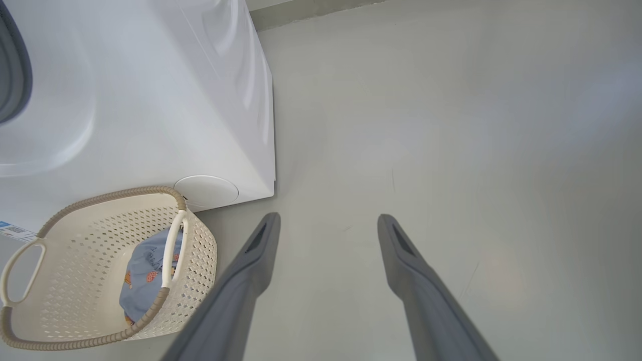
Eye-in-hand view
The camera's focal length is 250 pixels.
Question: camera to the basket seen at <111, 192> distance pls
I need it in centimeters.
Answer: Around 39.8 cm.

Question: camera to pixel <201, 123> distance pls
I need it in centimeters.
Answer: Around 31.0 cm.

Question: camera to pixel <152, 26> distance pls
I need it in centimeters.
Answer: Around 21.4 cm.

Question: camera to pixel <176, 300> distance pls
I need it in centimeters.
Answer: Around 31.2 cm.

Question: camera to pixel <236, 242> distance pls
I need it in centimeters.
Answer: Around 45.8 cm.

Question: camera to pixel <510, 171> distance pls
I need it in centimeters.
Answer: Around 42.4 cm.

